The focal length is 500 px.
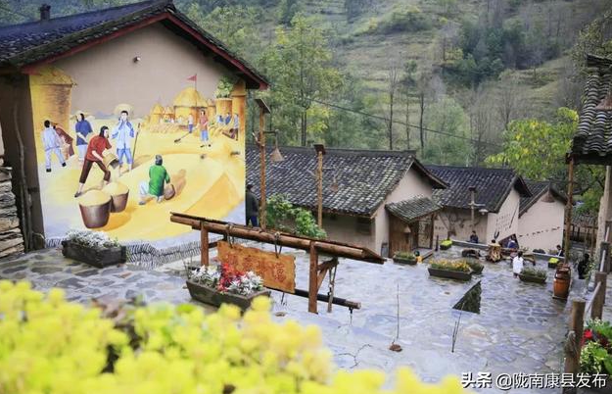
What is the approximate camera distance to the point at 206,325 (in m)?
2.21

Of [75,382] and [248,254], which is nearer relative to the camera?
[75,382]

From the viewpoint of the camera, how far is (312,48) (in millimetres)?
30176

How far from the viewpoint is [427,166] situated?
94.1ft

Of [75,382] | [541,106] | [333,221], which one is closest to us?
[75,382]

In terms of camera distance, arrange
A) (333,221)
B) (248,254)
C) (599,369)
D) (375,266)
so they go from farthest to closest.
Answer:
(333,221) > (375,266) > (248,254) > (599,369)

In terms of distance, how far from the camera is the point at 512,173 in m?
24.9

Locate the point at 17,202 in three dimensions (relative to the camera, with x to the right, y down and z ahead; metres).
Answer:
(-5.54, 0.10, 9.58)

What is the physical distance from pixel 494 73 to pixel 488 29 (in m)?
7.61

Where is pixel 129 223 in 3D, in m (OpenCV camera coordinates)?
(-3.85, 0.59, 10.90)

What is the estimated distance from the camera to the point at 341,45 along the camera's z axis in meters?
63.8

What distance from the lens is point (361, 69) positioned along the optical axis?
58.5 metres

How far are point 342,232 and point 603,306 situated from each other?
11280 mm

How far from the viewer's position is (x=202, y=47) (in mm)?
12056

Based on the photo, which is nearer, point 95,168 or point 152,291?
point 152,291

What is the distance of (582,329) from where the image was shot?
6.00m

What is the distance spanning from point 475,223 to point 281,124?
13.6m

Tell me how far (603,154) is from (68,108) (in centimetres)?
954

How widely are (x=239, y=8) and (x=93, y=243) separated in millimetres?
32240

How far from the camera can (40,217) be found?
9.50m

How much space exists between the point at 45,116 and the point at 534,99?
46.1 metres

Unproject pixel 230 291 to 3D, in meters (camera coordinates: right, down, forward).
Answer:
(-1.03, 1.29, 6.80)

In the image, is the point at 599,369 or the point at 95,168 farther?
the point at 95,168
